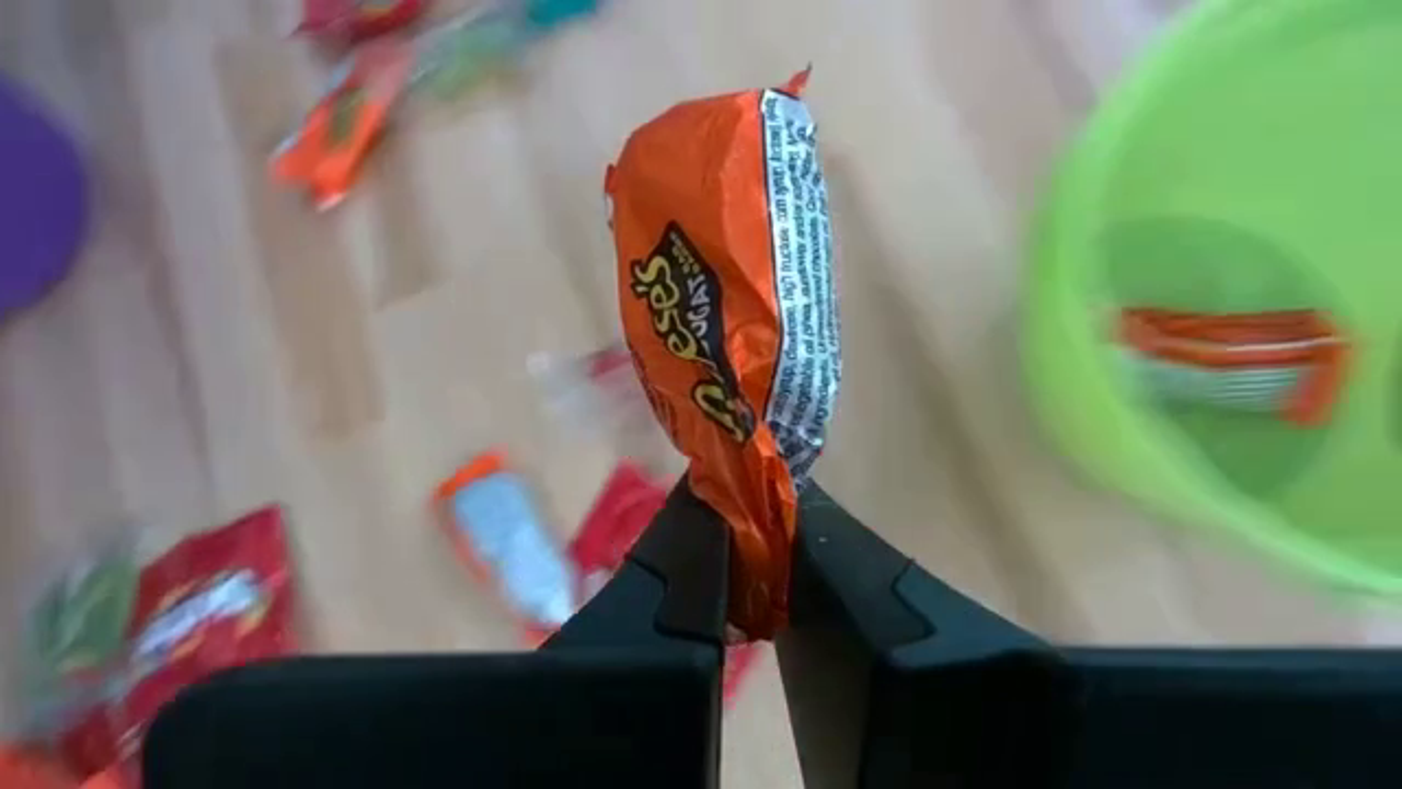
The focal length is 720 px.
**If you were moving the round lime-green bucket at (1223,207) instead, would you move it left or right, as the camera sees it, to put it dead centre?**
left

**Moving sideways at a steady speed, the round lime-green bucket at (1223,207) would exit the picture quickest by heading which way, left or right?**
right

